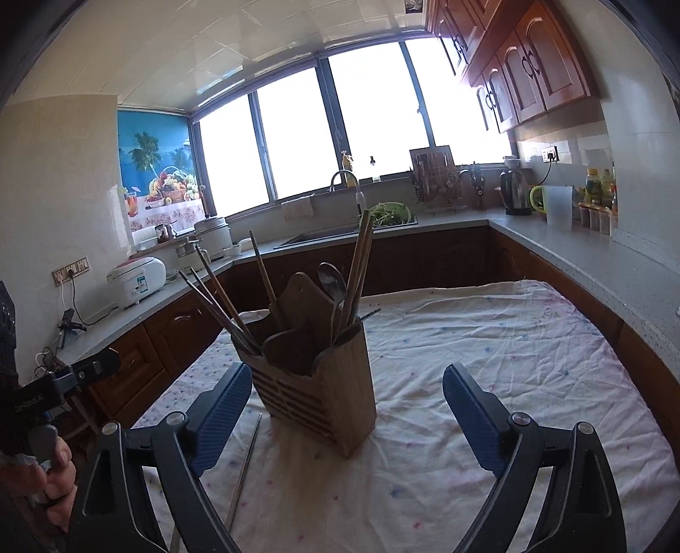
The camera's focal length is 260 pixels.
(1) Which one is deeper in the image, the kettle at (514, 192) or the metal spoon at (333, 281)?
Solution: The kettle
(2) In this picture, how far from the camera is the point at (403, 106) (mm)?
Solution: 1550 mm
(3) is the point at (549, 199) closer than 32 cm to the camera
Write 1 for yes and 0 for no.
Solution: 0
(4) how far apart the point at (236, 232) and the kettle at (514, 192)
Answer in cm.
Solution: 203.4 cm
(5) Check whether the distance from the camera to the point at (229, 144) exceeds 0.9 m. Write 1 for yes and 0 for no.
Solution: 1
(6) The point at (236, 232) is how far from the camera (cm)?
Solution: 205.0 cm
